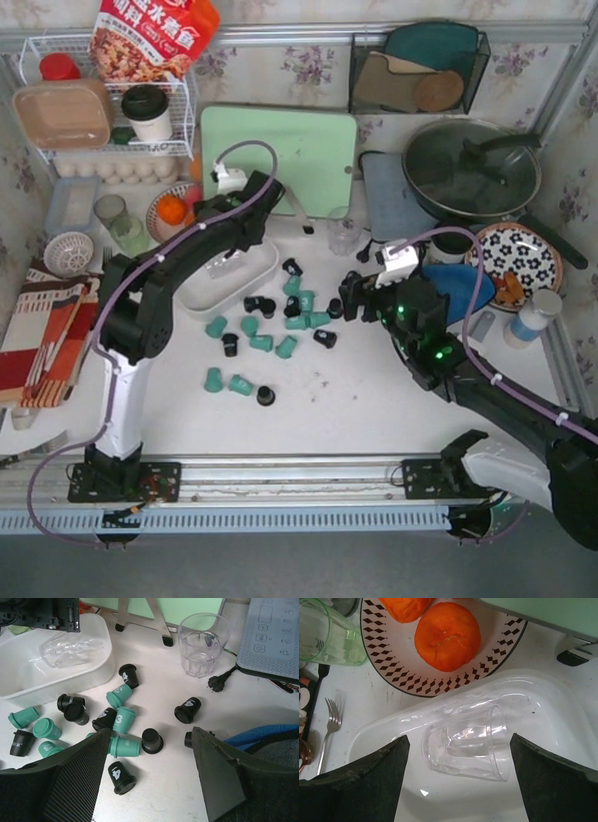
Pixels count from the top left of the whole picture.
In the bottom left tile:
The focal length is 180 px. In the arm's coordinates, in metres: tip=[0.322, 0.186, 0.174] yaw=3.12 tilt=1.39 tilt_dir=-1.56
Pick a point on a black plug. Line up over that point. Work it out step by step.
Black plug: at (217, 682)
Spot straight below the gripper: (162, 772)
Offset right in the picture ≈ 0.104 m
Offset up in the picture ≈ 0.145 m
Picture right, in the arm's axes = (cos(yaw), sin(yaw)) = (cos(3.12), sin(3.12)) = (-1.000, 0.022)
Picture up, in the arm's axes = (-sin(yaw), cos(yaw)) = (-0.022, -1.000)
Move = offset right * picture right + offset up * picture up = 0.104 * (-1.000, 0.022) + 0.145 * (-0.022, -1.000) = (-0.107, -0.143) m
New position = tip + move = (0.322, 0.186) + (-0.107, -0.143) = (0.215, 0.043) m
Distance to move = sqrt((-0.107)^2 + (-0.143)^2) = 0.179 m
Lined up before the move (within 0.02 m)? 0.179 >= 0.02, so no
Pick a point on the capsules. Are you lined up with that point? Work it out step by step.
Capsules: at (122, 720)
Spot straight below the gripper: (162, 772)
Offset right in the picture ≈ -0.062 m
Offset up in the picture ≈ 0.079 m
Picture right, in the arm's axes = (cos(yaw), sin(yaw)) = (cos(3.12), sin(3.12)) = (-1.000, 0.022)
Picture up, in the arm's axes = (-sin(yaw), cos(yaw)) = (-0.022, -1.000)
Move = offset right * picture right + offset up * picture up = -0.062 * (-1.000, 0.022) + 0.079 * (-0.022, -1.000) = (0.060, -0.080) m
New position = tip + move = (0.322, 0.186) + (0.060, -0.080) = (0.382, 0.106) m
Distance to move = sqrt(0.060^2 + (-0.080)^2) = 0.100 m
Lined up (within 0.02 m)? 0.100 >= 0.02, so no
